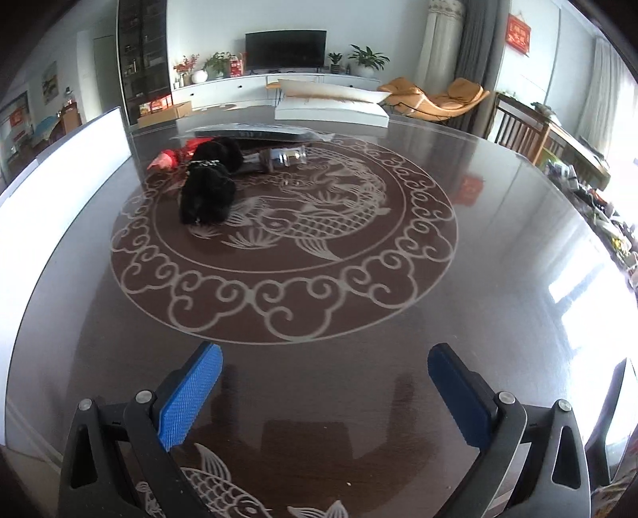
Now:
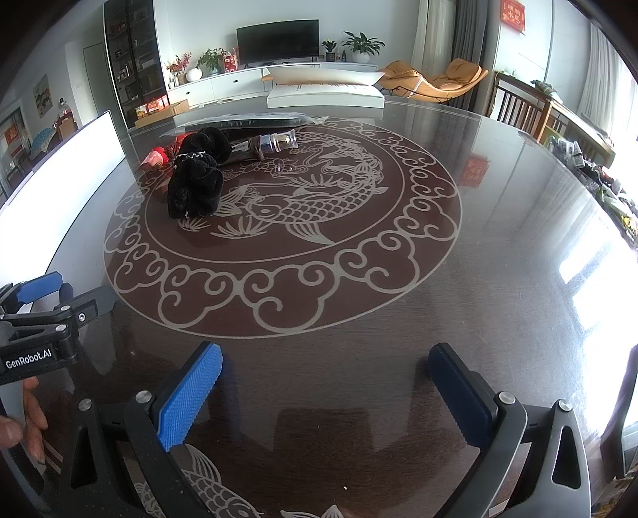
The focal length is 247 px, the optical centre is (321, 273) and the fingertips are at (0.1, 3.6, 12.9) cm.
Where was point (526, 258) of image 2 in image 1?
[515, 279]
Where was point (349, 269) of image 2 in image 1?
[354, 284]
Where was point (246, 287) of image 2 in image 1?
[257, 296]
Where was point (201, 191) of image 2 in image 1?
[215, 201]
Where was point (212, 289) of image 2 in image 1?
[223, 296]
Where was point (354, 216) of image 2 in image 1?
[359, 235]
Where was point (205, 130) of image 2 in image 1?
[221, 140]
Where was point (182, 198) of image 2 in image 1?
[194, 205]
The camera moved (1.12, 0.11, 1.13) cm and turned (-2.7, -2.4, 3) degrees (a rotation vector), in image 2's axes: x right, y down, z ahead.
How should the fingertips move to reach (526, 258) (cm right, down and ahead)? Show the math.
Same point in image 1: (515, 279)
Lens distortion: too large to triangulate
Depth by eye ≈ 15.3 cm
Right of the camera ≈ 17.2 cm
Down from the camera ≈ -1.3 cm
From the fingertips = (right, down, depth) − fingertips = (17.2, -1.3, 15.3) − (0.1, 3.6, 12.9) = (17.1, -4.9, 2.4) cm
Is that point where the fingertips would close? no
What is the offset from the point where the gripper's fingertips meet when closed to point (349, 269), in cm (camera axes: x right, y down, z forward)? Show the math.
Same point in image 1: (354, 284)
Lens distortion: small
Without the rotation = (354, 284) rotated by (2.7, 2.4, -3) degrees = (365, 270)
Shift in x = 365 − 349 = 16 px
Pixels from centre = 365 − 321 = 44 px
Depth = (focal length × move right − pixels from centre × move ahead) ÷ shift = (247 × 1.12 − 44 × 1.13) ÷ 16 = (276.64 − 49.72) ÷ 16 = 226.92 ÷ 16 = 14.2 cm
Right of the camera = (x − centre x) × depth ÷ focal length = (349 − 321) × 14.2 ÷ 247 = 1.6 cm
Down from the camera = (y − centre y) × depth ÷ focal length = (269 − 273) × 14.2 ÷ 247 = -0.2 cm
From the fingertips = (right, down, depth) − fingertips = (1.6, -0.2, 14.2) − (0.1, 3.6, 12.9) = (1.5, -3.8, 1.3) cm
Is that point where the fingertips would close? no
